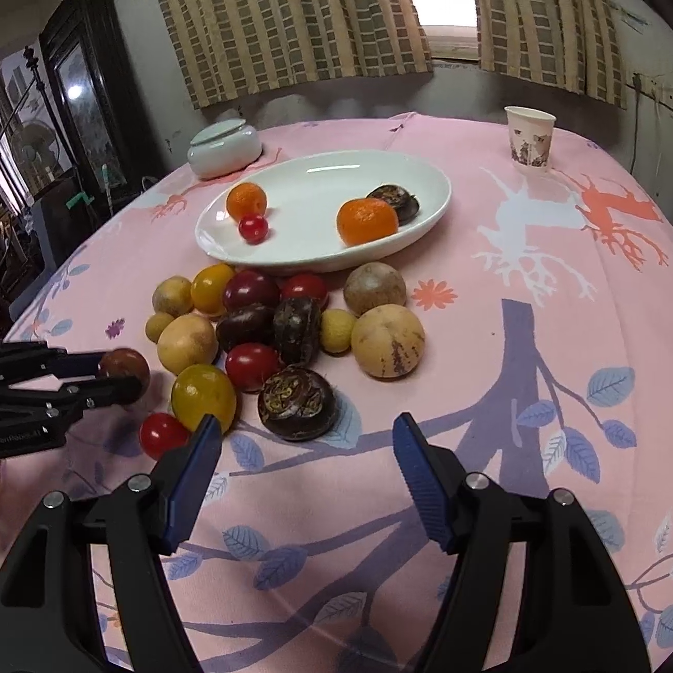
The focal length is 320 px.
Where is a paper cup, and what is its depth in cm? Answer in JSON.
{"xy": [530, 127], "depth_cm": 25.5}
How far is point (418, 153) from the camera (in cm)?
37.3
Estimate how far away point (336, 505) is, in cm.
13.9
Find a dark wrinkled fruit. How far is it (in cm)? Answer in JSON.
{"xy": [297, 403], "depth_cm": 15.7}
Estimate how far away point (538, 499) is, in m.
0.066
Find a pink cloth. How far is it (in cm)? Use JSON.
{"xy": [357, 561], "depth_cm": 11.8}
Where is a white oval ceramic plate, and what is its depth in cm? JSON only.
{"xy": [306, 190], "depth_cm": 35.2}
